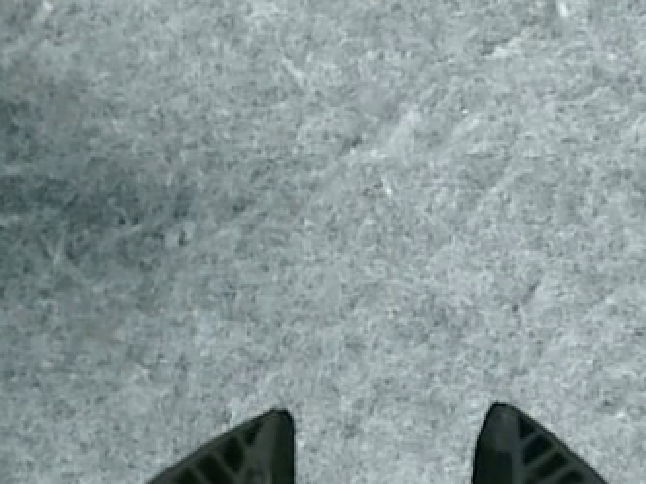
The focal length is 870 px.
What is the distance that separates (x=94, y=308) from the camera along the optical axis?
0.728ft

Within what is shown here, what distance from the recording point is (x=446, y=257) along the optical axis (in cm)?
21.4

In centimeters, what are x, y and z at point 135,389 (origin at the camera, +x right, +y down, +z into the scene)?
(-4.6, 3.6, 21.9)

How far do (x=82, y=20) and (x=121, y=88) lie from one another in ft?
0.07

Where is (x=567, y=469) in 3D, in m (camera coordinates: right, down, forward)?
(0.031, 0.029, 0.108)

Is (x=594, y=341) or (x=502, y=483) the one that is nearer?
(x=502, y=483)

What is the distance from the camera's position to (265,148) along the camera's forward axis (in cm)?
22.1

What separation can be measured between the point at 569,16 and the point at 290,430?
139 mm

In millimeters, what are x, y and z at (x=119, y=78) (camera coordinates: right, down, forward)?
(-50, -41, 227)

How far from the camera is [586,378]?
0.21m

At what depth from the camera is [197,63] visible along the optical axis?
0.739ft

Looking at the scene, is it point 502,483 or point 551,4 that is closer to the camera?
point 502,483

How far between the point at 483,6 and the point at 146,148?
0.299 feet

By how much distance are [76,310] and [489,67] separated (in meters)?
0.12

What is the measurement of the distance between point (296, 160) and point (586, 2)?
0.08 meters

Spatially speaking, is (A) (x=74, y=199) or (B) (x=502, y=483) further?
(A) (x=74, y=199)

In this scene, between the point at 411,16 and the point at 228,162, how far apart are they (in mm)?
58

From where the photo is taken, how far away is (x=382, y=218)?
217mm

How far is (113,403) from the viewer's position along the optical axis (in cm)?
21.9

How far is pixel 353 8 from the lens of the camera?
0.731ft

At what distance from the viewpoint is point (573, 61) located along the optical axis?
0.706 feet
